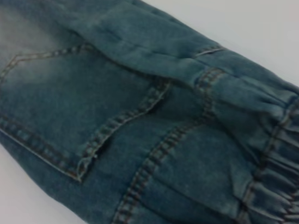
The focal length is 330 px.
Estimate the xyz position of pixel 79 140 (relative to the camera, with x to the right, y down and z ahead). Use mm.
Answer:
(-50, 20, 236)

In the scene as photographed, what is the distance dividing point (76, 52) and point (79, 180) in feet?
0.42

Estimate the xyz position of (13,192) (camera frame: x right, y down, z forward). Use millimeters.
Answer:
(-106, 63, 262)

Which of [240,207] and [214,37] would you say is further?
[214,37]

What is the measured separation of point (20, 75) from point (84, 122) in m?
0.08

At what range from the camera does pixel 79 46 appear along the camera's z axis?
30.7 centimetres

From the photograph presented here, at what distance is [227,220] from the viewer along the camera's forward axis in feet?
0.64

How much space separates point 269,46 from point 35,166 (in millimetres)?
220

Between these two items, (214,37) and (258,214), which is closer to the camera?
(258,214)

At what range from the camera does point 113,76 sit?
28.0 centimetres

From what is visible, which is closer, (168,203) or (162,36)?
(168,203)

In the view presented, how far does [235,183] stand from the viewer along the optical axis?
0.20 meters

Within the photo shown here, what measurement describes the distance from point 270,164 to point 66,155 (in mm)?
137

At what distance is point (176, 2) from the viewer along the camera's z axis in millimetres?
337

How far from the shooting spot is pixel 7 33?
1.072 feet

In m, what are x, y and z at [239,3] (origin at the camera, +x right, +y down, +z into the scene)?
(0.088, -0.106, 0.324)

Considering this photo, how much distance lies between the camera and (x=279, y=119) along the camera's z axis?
0.675 feet

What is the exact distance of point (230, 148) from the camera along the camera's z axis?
0.21 meters

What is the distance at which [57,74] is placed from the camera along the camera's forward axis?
284 millimetres

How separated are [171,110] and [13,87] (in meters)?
0.13

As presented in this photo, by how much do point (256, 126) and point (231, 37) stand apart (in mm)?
121
